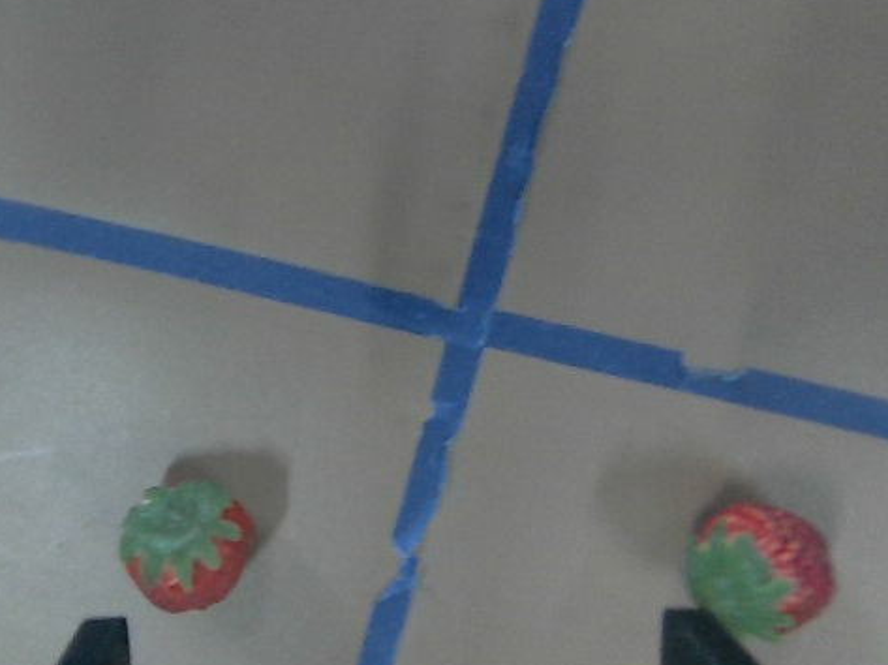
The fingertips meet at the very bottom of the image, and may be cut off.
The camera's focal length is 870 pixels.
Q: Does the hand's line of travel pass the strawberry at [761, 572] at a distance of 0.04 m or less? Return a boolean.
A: False
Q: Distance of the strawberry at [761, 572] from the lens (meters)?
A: Roughly 0.199 m
